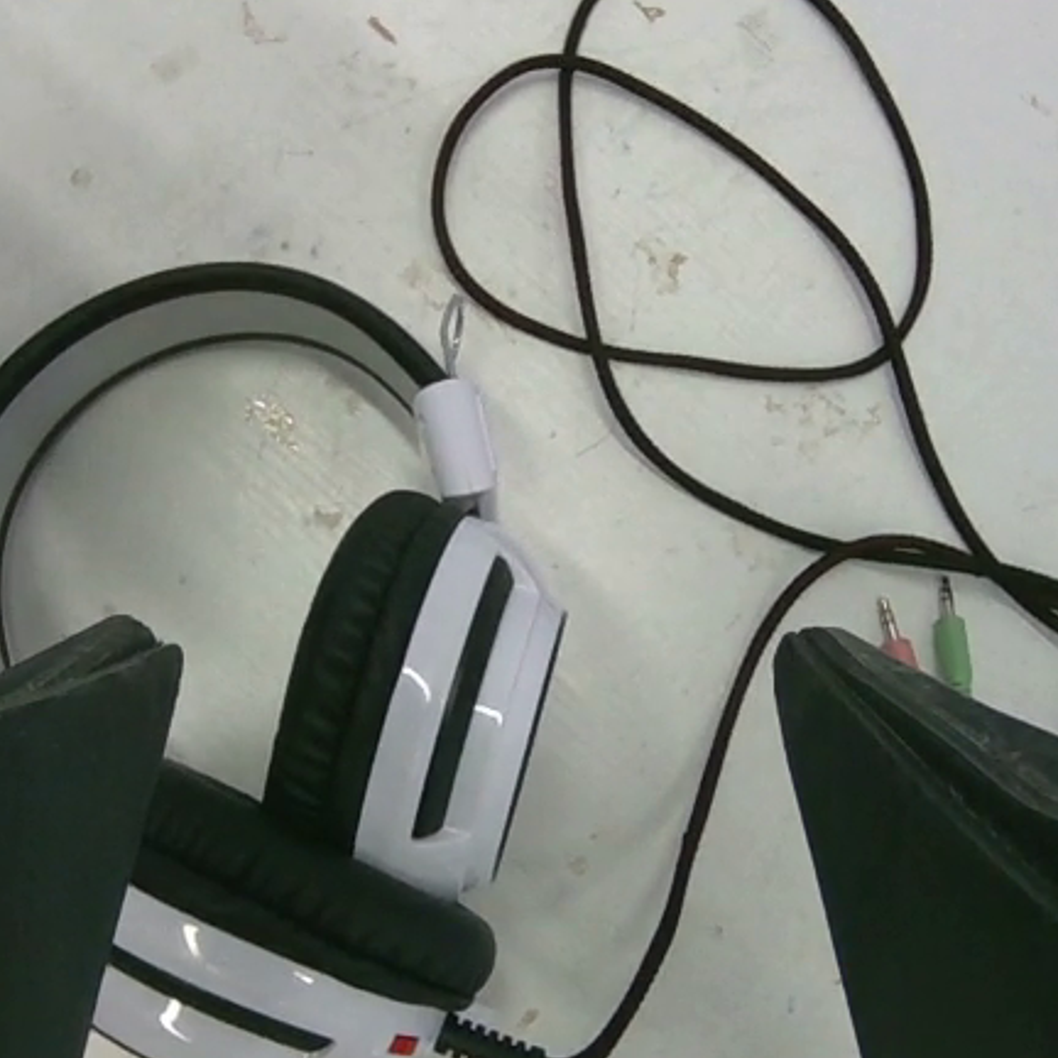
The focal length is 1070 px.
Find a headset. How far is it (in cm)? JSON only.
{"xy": [302, 951], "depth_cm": 20.0}
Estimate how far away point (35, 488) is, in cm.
31.3
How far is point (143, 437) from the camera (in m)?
0.319
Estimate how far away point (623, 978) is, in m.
0.297
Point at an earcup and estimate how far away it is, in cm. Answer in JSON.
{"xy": [258, 880], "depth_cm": 20.2}
